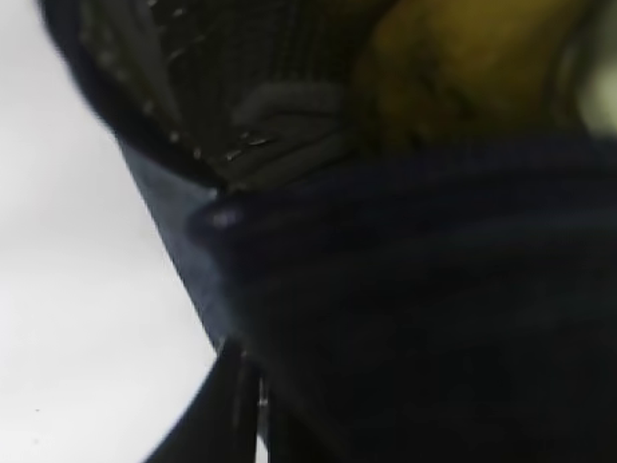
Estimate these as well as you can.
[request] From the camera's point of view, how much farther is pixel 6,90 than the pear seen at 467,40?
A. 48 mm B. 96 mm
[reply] B
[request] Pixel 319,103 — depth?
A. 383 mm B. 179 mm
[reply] B
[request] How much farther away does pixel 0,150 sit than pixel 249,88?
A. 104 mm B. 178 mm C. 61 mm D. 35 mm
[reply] C
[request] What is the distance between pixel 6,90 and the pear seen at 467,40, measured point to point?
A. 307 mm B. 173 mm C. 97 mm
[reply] B
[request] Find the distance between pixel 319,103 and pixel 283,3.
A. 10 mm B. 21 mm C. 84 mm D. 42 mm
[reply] D
